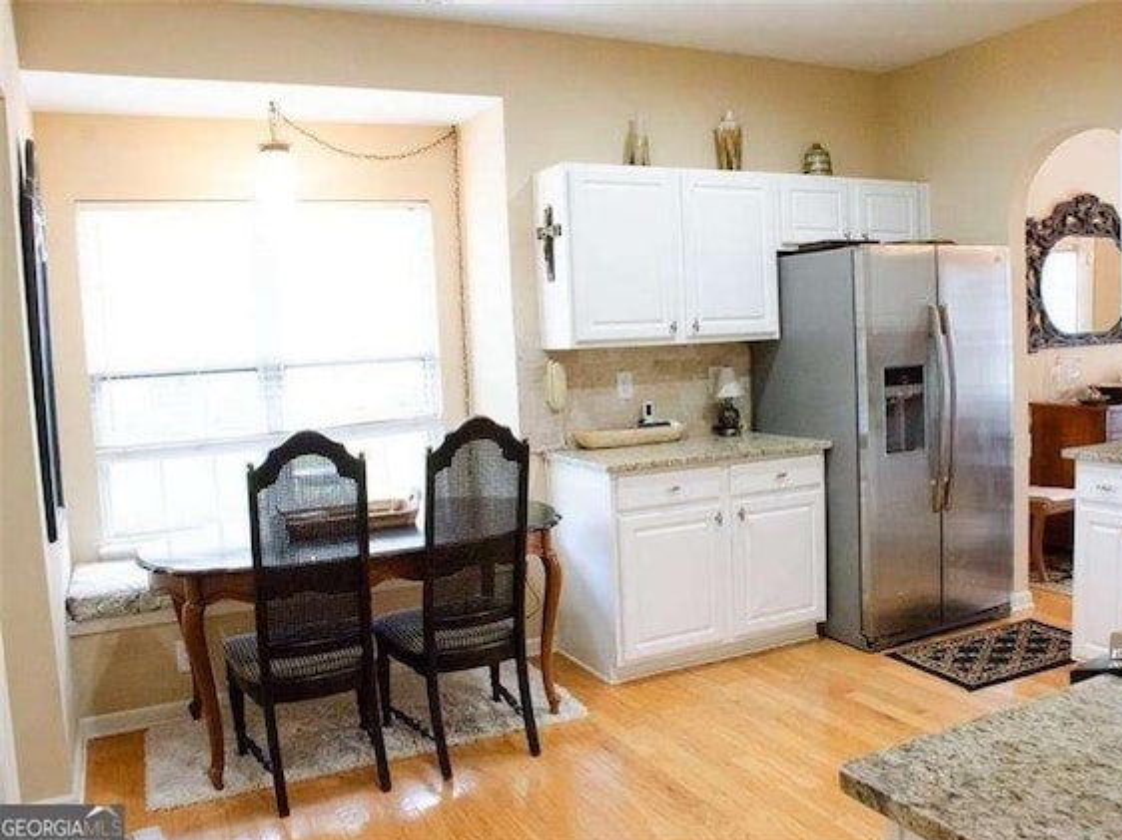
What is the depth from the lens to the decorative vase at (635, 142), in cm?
461.7
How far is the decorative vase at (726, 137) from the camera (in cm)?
480.5
